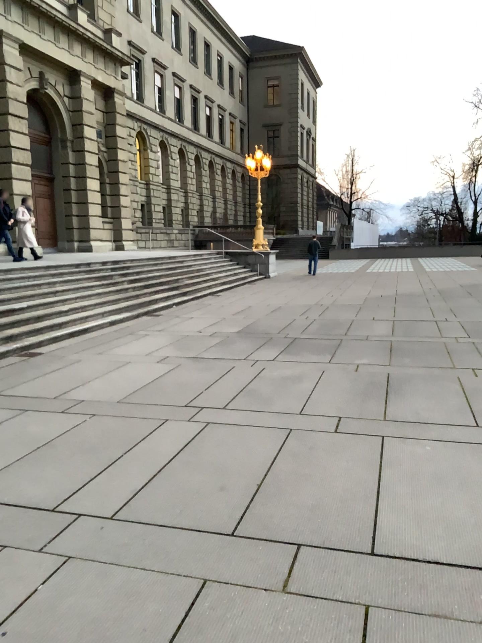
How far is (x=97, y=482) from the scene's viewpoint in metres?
3.58

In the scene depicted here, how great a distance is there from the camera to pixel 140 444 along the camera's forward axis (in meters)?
4.25

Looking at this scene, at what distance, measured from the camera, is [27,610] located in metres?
2.36

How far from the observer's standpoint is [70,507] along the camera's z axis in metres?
3.24

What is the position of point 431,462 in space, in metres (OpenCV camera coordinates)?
(1.35, 1.04, 3.77)

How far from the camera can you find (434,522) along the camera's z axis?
9.77 feet

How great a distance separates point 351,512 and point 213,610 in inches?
43.4

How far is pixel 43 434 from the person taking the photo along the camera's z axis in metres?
4.52

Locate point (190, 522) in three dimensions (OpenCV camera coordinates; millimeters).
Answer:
(-279, 1178, 3037)

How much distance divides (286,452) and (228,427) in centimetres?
74

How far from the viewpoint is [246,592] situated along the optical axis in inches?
95.6

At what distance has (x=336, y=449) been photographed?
4055 mm

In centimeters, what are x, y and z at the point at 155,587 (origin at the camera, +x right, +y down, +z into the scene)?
(-39, 126, 247)

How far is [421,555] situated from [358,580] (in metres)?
0.40

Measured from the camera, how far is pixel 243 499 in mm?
3295
